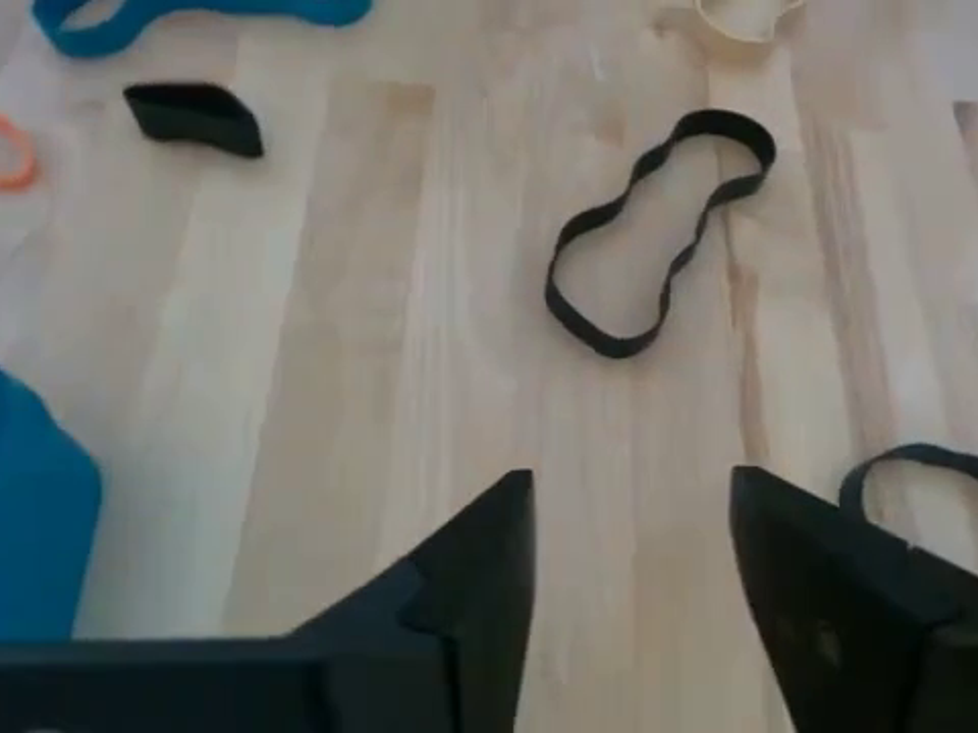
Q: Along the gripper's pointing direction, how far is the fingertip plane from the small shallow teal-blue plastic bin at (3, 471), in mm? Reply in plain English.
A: Counting only the direction the gripper points, the small shallow teal-blue plastic bin at (3, 471) is ahead of the jaw tips by 55 mm.
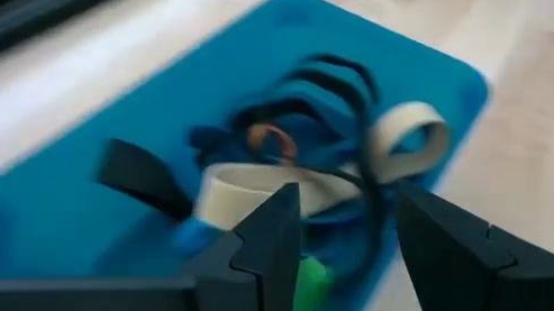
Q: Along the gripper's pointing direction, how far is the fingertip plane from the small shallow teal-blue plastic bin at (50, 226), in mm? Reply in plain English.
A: Counting only the direction the gripper points, the small shallow teal-blue plastic bin at (50, 226) is ahead of the jaw tips by 48 mm.
